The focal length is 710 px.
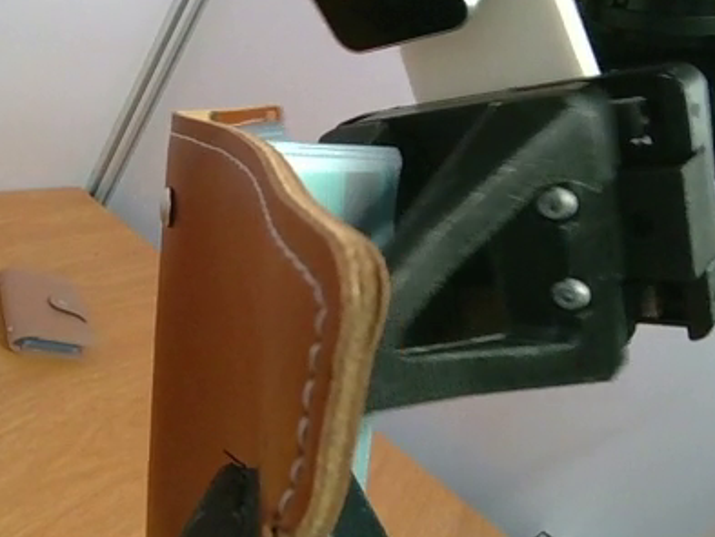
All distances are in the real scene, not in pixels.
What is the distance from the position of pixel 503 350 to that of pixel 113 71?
2.720ft

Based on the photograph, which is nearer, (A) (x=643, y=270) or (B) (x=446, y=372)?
(B) (x=446, y=372)

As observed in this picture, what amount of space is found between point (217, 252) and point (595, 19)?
165mm

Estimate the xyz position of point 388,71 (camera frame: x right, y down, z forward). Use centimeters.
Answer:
(3.4, -22.9, 83.2)

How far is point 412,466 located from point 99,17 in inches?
24.77

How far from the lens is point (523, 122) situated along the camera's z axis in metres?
0.155

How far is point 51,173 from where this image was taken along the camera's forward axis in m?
0.880

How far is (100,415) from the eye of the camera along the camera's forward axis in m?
0.598

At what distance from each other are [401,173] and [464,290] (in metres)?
0.034

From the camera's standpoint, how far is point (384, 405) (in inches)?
5.56

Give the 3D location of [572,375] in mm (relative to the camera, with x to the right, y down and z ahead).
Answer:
(48, 24, 167)

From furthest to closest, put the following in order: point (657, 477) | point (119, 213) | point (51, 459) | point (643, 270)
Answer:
point (119, 213)
point (657, 477)
point (51, 459)
point (643, 270)

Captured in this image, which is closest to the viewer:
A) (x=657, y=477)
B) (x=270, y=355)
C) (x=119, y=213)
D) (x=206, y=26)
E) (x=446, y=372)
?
(x=270, y=355)

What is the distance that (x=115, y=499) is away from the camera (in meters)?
0.530

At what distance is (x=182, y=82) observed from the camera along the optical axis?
36.01 inches

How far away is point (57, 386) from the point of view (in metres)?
0.594

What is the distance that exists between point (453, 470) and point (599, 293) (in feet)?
2.454

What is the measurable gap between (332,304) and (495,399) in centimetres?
81.0

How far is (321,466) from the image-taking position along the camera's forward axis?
2.77 inches

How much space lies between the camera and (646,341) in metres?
0.788

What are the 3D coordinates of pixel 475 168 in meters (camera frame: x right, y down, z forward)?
(0.024, -0.021, 0.149)

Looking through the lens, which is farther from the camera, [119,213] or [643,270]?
[119,213]
